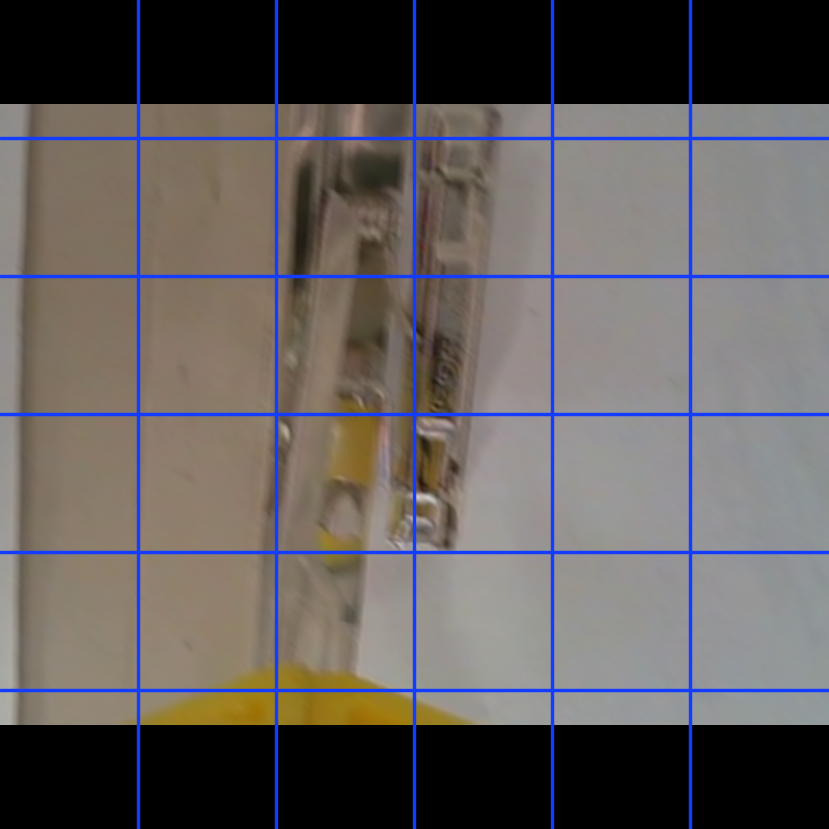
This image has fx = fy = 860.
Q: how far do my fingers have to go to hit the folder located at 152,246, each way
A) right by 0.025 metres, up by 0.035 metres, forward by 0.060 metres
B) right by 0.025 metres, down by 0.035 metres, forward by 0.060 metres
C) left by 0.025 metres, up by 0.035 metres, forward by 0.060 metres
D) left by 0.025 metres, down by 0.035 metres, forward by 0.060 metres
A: C
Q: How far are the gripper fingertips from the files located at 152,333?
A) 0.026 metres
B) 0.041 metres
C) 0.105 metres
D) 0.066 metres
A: D
